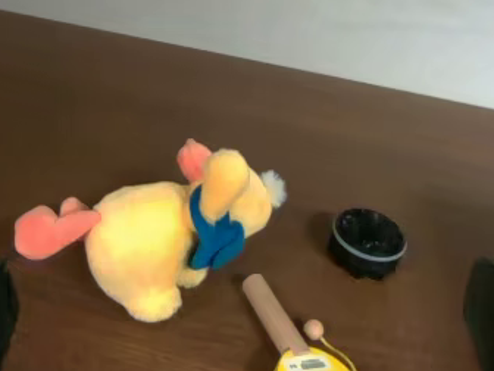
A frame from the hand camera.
If the yellow plush duck at (169,230) and the wooden handle at (280,327) were packed in a box in reverse order from how the photo shows them, which side would the wooden handle at (280,327) be on, left or right?

left

A hand sweeping in sideways from the right side of the frame would come level with which one first, the wooden handle at (280,327) or the yellow plush duck at (169,230)?

the wooden handle

